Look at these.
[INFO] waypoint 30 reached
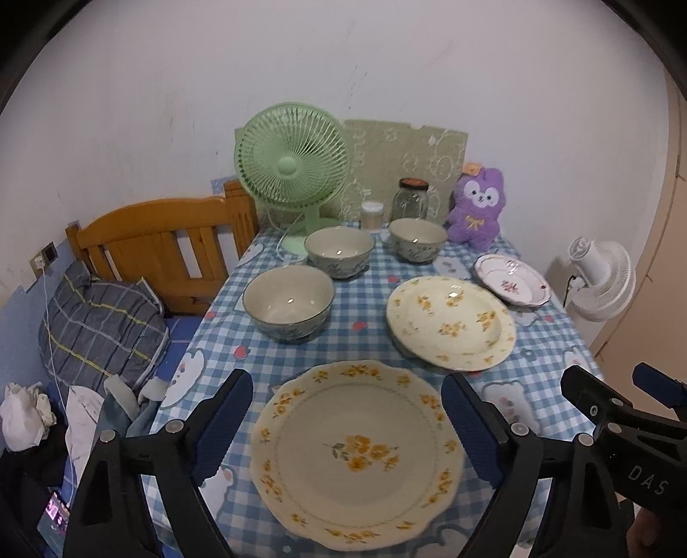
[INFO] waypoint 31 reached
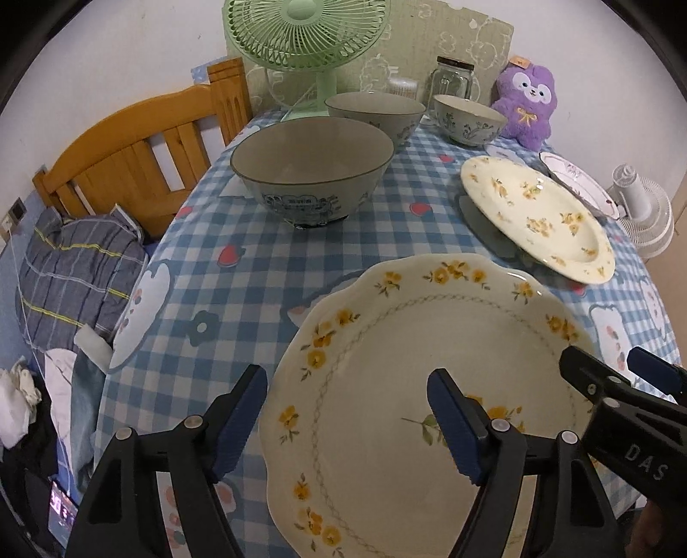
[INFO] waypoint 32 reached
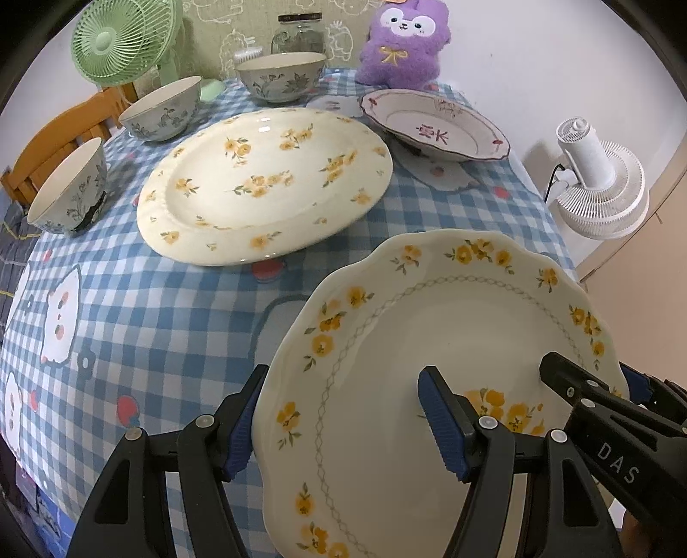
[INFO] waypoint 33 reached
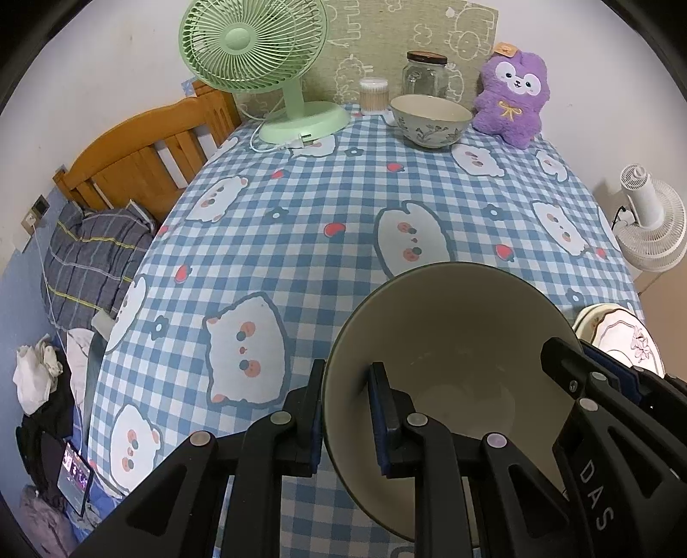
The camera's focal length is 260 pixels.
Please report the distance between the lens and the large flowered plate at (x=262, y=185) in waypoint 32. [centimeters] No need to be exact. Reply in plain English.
The z-distance from the camera to the large flowered plate at (x=262, y=185) in waypoint 32 is 20 cm.
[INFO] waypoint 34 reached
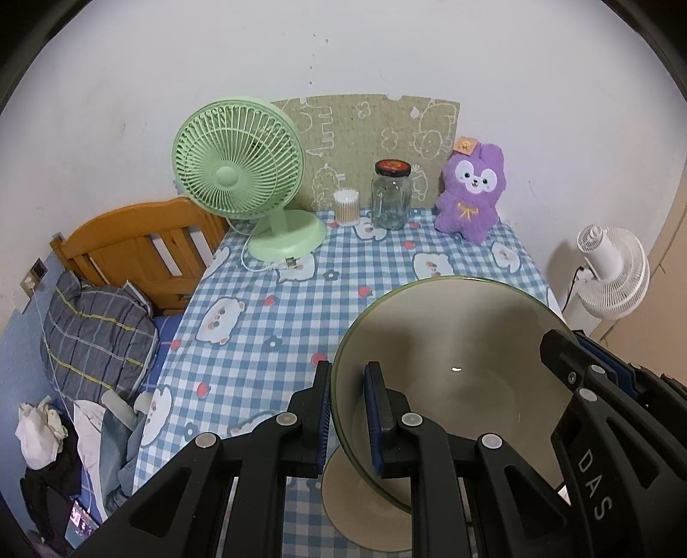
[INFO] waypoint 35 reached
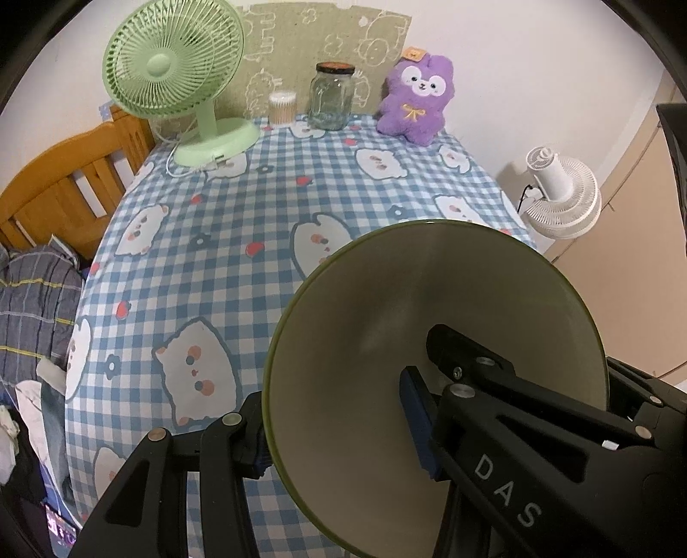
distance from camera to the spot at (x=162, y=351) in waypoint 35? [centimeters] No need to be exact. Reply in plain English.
The picture puts the spot at (x=162, y=351) in waypoint 35 at a depth of 22 cm.
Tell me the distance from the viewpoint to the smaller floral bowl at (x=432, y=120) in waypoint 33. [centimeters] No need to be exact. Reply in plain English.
The camera is separated from the smaller floral bowl at (x=432, y=120) in waypoint 33 by 27 cm.
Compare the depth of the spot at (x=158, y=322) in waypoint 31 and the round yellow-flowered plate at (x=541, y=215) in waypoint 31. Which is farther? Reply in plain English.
Seen from the camera, of the spot at (x=158, y=322) in waypoint 31 and the round yellow-flowered plate at (x=541, y=215) in waypoint 31 the further one is the round yellow-flowered plate at (x=541, y=215) in waypoint 31.
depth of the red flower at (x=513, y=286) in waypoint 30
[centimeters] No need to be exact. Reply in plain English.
Seen from the camera, the red flower at (x=513, y=286) in waypoint 30 lies at a depth of 48 cm.
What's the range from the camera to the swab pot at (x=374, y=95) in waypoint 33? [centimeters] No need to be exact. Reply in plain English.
Along the camera's viewing axis, the swab pot at (x=374, y=95) in waypoint 33 is 37 cm out.
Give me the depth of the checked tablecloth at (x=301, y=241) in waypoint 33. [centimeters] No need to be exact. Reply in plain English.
The picture puts the checked tablecloth at (x=301, y=241) in waypoint 33 at a depth of 27 cm.
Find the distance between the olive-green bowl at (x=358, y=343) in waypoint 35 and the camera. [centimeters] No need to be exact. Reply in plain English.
Measured from the camera, the olive-green bowl at (x=358, y=343) in waypoint 35 is 11 cm away.
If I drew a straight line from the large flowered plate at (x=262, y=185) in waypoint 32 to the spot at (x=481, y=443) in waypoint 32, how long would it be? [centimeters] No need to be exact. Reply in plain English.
The vector from the large flowered plate at (x=262, y=185) in waypoint 32 to the spot at (x=481, y=443) in waypoint 32 has a length of 22 cm.
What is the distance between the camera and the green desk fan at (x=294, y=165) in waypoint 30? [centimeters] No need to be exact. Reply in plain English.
The green desk fan at (x=294, y=165) in waypoint 30 has a depth from the camera of 40 cm.
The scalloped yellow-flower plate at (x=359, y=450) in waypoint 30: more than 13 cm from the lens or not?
yes
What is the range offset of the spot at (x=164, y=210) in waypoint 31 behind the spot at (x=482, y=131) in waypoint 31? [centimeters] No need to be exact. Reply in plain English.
From the camera, the spot at (x=164, y=210) in waypoint 31 is more distant than the spot at (x=482, y=131) in waypoint 31 by 34 cm.
